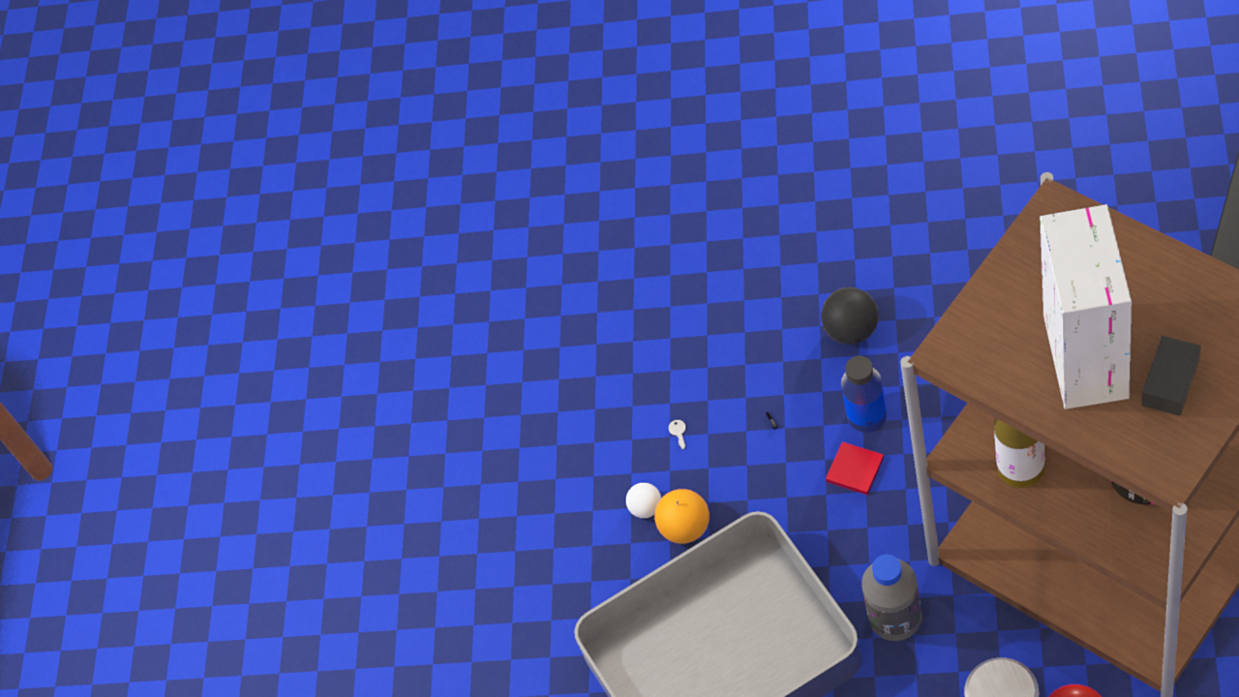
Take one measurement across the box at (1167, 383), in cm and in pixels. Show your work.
True size ~ 6.8 cm
Opposite edges: (1159, 409), (1182, 340)
Apparent size = sqrt((1182 - 1159)**2 + (409 - 340)**2) = 73 px
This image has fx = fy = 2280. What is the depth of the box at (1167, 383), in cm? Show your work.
Distance from the camera = focal length * true size / apparent size = 2280 * 6.8 / 73 = 212.4 cm
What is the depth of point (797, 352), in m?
2.67
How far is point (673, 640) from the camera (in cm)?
250.4
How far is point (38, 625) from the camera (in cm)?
265.9
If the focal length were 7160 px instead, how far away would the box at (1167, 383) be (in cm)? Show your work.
Distance from the camera = focal length * true size / apparent size = 7160 * 6.8 / 73 = 667.0 cm
